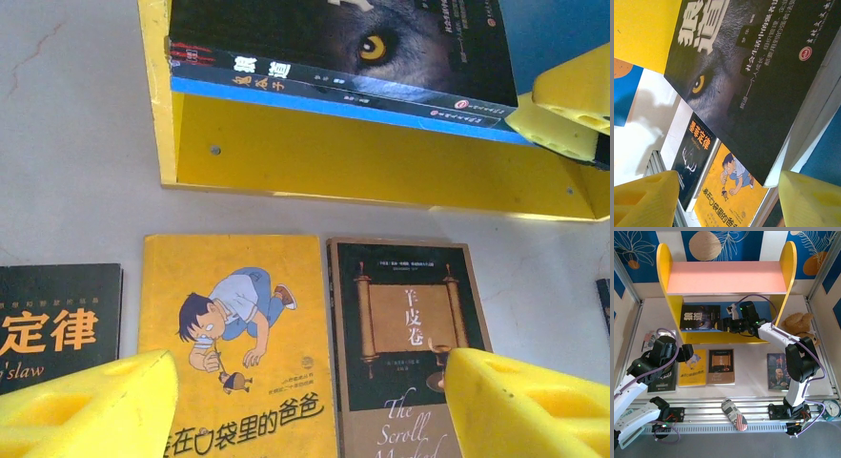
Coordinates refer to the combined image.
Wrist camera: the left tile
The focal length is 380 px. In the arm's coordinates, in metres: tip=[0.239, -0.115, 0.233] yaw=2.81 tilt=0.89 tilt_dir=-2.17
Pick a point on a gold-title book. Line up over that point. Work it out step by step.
Gold-title book: at (57, 329)
Spot straight below the gripper: (225, 379)
Offset right in the image ≈ -0.116 m
Offset up in the image ≈ 0.032 m
Image right, in the arm's axes = (cos(yaw), sin(yaw)) = (cos(2.81), sin(2.81)) = (-0.946, 0.326)
Image up, in the arm's axes = (-sin(yaw), cos(yaw)) = (-0.326, -0.946)
Move = offset right × image right + offset up × image up = -0.116 × (-0.946, 0.326) + 0.032 × (-0.326, -0.946) = (0.099, -0.068) m
New position = tip + move = (0.239, -0.115) + (0.099, -0.068) = (0.338, -0.183) m
Distance to move = √(0.099² + (-0.068)²) = 0.120 m
Lined up to begin with (within 0.02 m)? 0.120 ≥ 0.02, so no
